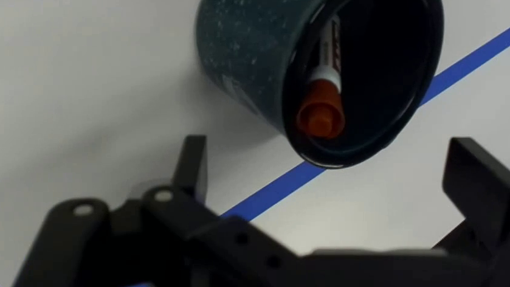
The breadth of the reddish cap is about 1.8cm.
